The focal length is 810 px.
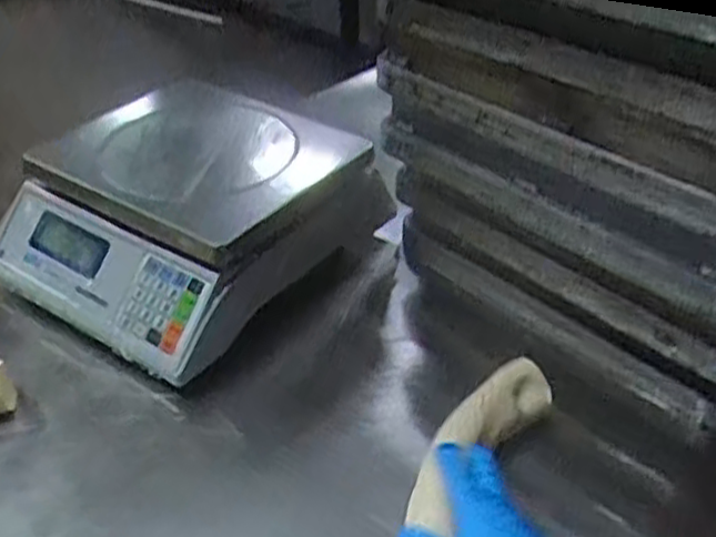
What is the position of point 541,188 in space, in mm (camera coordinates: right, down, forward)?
(146, -64, 639)

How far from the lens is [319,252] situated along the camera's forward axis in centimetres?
85.3

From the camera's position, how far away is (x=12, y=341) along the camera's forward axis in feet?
2.531

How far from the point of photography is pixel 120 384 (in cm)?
72.1

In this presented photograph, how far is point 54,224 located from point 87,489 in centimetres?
28.0

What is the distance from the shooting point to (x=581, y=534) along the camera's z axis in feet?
2.380

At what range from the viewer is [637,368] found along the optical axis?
0.670m

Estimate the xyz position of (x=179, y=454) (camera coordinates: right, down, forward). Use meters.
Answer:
(-0.142, 0.148, 0.647)

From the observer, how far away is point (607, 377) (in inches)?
28.08

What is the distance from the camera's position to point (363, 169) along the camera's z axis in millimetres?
812

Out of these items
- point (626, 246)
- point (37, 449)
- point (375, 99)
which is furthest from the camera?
point (375, 99)

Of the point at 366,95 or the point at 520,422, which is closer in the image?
the point at 520,422

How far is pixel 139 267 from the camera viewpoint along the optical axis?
2.375 ft

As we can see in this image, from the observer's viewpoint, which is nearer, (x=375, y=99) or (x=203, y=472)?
(x=203, y=472)

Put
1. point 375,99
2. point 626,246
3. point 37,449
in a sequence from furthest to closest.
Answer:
1. point 375,99
2. point 37,449
3. point 626,246

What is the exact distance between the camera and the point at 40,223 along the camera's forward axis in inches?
31.10

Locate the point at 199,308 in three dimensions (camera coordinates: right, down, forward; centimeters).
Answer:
(-13.4, 3.4, 68.5)

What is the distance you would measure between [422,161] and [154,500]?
36.9 centimetres

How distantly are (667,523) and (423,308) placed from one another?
0.302 m

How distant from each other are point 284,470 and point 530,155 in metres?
0.309

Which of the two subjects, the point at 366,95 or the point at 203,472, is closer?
the point at 203,472

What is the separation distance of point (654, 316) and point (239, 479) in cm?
34.1

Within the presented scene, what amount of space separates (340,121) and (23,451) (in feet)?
1.496
